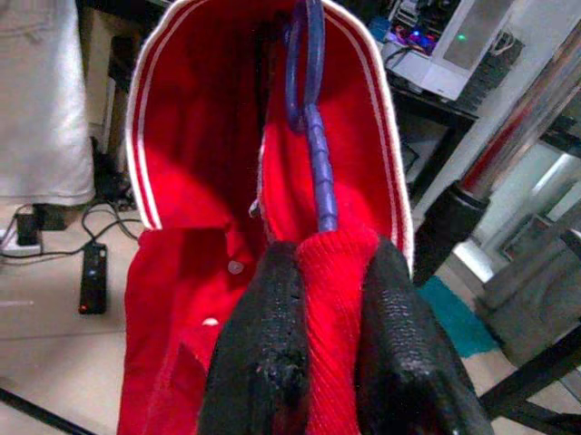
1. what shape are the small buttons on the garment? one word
Round
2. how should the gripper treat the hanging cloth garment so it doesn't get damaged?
Grip a fold of the fabric gently and lift it slowly so it doesn't snag or tear.
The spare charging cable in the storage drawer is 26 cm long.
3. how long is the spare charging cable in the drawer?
26 cm
4. Estimate how far point (379, 377) lies from the purple hook at (308, 67) in the physical scene. (Unit: centimeters)
9.0 centimetres
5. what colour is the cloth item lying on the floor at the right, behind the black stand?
teal green
